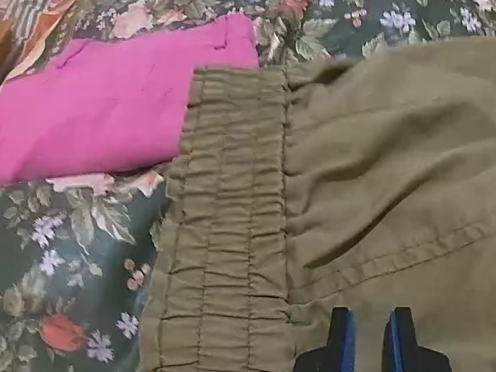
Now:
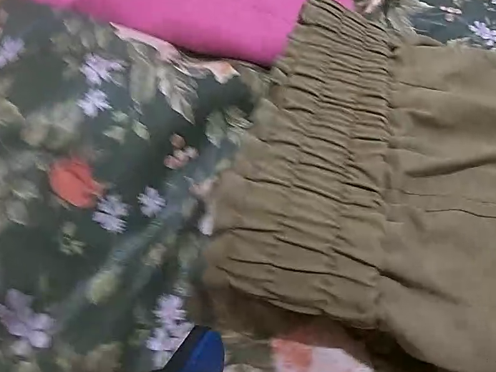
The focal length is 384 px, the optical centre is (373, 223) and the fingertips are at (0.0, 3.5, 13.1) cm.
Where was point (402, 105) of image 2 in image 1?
[301, 167]
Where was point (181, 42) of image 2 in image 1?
[112, 167]
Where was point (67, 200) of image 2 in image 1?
[61, 348]
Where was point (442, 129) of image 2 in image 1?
[352, 174]
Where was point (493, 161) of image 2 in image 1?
[419, 184]
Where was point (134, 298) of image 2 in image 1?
out of view
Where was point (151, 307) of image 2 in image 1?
out of view
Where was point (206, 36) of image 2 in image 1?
[129, 153]
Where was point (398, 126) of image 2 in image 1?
[298, 199]
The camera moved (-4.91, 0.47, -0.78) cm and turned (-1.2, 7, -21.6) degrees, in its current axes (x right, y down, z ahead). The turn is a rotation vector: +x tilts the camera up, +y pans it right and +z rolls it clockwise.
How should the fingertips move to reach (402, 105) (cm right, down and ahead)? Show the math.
Match in image 1: (301, 167)
Lens distortion: small
Corrected for the turn = (301, 167) rotated by (1.2, -7, 21.6) degrees = (280, 125)
Parallax in x = 280 - 402 = -122 px
Pixels from centre = 280 - 373 = -93 px
Depth = (focal length * move right - pixels from centre * move ahead) / parallax = (384 * (-4.91) - (-93) * (-0.78)) / (-122) = (-1885.44 - 72.54) / (-122) = -1957.98 / (-122) = 16.0 cm
Right of the camera ~ 1.3 cm
Down from the camera ~ -5.2 cm
Offset = (right, down, depth) - fingertips = (1.3, -5.2, 16.0) - (0.0, 3.5, 13.1) = (1.3, -8.7, 2.9) cm
Would closing now pinch that exact spot? no
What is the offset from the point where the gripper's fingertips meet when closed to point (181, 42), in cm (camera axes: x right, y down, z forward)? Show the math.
Match in image 1: (112, 167)
Lens distortion: too large to triangulate
Depth ~ 18.3 cm
Right of the camera ~ -11.0 cm
Down from the camera ~ -10.5 cm
Offset = (right, down, depth) - fingertips = (-11.0, -10.5, 18.3) - (0.0, 3.5, 13.1) = (-11.0, -14.0, 5.2) cm
Would closing now pinch that exact spot? no
